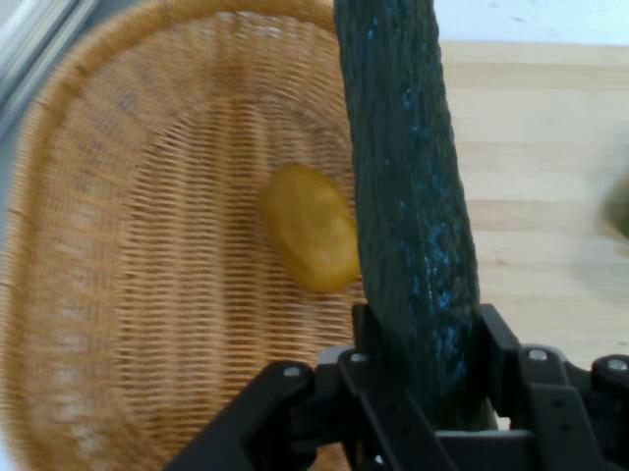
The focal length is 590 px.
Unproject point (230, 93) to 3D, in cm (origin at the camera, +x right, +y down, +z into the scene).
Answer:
(-6.3, -10.6, 44.5)

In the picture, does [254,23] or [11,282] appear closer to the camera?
[11,282]

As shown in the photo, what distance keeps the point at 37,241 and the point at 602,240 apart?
1.265ft

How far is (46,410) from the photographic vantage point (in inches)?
13.17

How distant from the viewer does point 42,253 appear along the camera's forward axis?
0.357 meters

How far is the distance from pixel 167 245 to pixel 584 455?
0.345 m

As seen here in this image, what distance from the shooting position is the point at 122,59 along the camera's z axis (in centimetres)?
40.0

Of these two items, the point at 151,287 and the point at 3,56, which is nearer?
the point at 151,287

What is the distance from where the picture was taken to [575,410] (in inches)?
4.20

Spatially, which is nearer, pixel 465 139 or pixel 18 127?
pixel 465 139

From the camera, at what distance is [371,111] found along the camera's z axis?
0.161 m

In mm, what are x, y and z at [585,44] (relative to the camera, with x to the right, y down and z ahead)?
(225, -159, 500)

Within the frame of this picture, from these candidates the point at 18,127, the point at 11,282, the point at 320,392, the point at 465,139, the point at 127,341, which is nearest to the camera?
the point at 320,392

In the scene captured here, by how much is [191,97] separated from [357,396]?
1.177 ft

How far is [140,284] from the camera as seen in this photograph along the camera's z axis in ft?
1.297

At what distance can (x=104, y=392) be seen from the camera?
36.7cm

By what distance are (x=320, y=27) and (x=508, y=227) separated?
0.200 meters

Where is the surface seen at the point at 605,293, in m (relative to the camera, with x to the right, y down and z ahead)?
(0.208, 0.042, 0.429)

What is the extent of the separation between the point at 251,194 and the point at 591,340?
259 millimetres

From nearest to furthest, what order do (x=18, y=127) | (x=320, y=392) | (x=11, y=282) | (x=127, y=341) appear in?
(x=320, y=392)
(x=11, y=282)
(x=127, y=341)
(x=18, y=127)

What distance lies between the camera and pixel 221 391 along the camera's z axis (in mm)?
380

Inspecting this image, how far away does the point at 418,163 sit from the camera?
15.6 centimetres

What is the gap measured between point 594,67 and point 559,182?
112 millimetres
